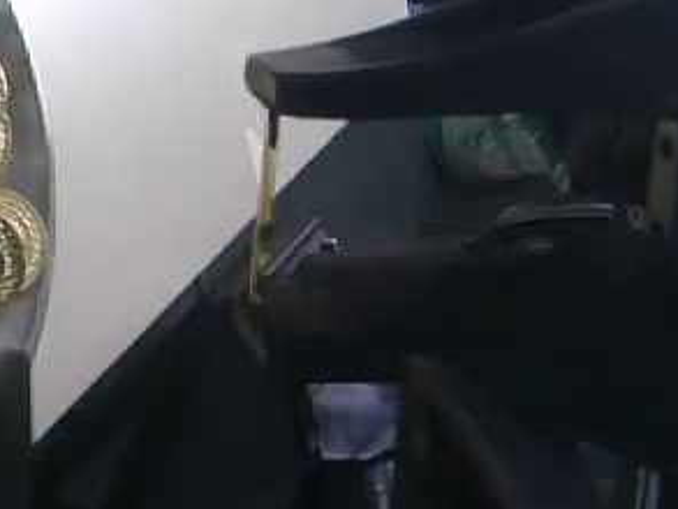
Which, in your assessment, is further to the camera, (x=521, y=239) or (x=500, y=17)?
(x=521, y=239)

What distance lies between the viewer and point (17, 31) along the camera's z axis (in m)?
0.356

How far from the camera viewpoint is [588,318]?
0.209 m

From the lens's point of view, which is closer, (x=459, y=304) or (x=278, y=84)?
(x=278, y=84)

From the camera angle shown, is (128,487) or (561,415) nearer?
(561,415)

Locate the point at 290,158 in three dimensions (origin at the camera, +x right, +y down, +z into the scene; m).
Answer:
(-0.026, -0.053, 0.626)

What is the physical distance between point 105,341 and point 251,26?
22.8cm

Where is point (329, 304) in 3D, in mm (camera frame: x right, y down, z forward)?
(-2, 8, 196)

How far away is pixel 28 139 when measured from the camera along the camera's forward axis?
0.364m

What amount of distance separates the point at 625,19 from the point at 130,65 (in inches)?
11.98

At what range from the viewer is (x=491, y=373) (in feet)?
0.656

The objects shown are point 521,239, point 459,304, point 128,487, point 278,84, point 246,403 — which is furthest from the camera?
point 246,403

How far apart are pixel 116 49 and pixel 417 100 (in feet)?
0.947

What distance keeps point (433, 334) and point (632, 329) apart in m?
0.036

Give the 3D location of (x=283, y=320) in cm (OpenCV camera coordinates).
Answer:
(-0.9, 1.1, 19.2)

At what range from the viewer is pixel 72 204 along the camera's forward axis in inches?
16.16

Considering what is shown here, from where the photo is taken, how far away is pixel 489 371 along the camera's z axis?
0.200m

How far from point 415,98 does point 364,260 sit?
0.037 metres

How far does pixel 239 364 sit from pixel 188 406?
1.27 inches

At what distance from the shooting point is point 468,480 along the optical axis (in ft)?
0.328

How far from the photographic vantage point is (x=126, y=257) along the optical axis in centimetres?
44.4

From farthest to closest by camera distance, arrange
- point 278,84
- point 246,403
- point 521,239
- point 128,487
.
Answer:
point 246,403 > point 128,487 > point 521,239 > point 278,84

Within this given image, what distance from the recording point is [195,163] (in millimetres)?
513
